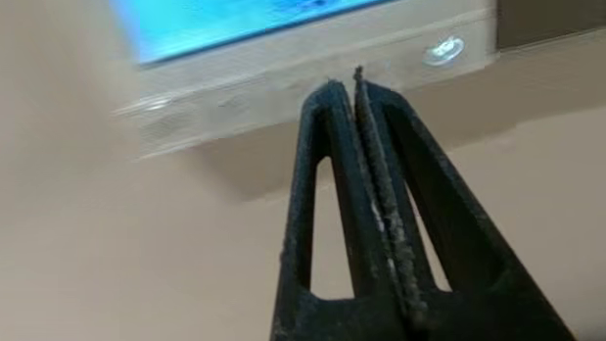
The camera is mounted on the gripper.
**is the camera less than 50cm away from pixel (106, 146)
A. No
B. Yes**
B. Yes

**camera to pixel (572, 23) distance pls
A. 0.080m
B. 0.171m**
B. 0.171m

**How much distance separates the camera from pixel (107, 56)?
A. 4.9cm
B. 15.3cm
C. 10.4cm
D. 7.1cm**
B. 15.3cm

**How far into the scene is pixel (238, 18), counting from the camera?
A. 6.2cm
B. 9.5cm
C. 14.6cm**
C. 14.6cm

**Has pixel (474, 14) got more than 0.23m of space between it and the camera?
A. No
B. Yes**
A. No

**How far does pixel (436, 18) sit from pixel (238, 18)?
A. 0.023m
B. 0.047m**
B. 0.047m

